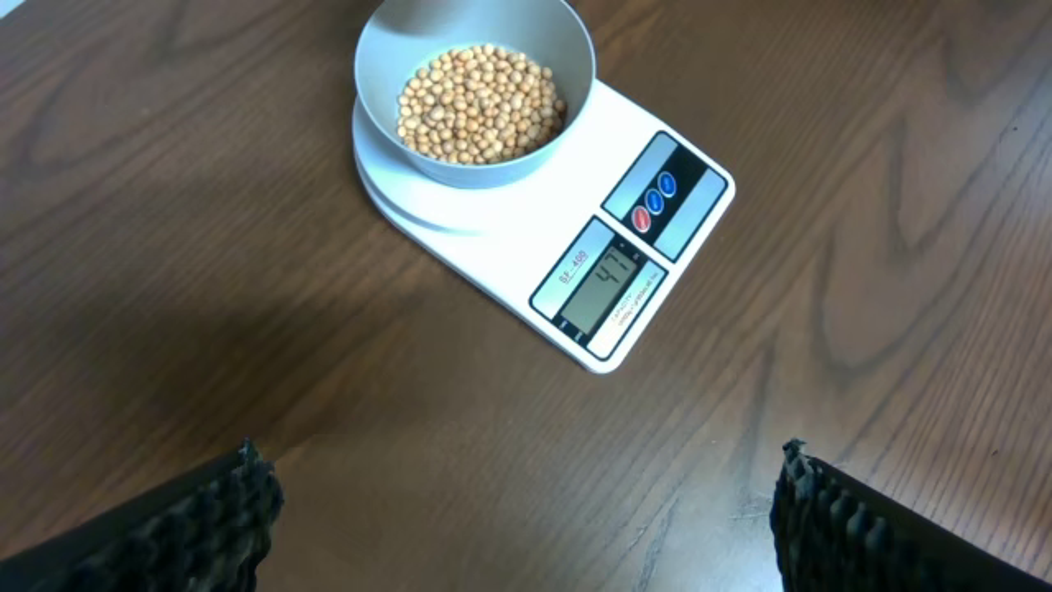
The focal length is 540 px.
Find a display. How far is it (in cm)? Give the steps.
Location: (612, 273)
Endpoints: (573, 325), (625, 255)
Size in the image = √((625 − 573)² + (325 − 255)²) = 87 px
Real size ≈ 5.2 cm
Depth = focal length × real size / size in the image = 540 × 5.2 / 87 = 32.3 cm
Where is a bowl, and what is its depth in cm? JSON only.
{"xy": [415, 30], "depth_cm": 29.4}
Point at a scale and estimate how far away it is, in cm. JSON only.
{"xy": [576, 240], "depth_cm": 30.9}
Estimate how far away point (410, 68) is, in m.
0.30
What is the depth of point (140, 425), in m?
0.29
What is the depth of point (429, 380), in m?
0.30
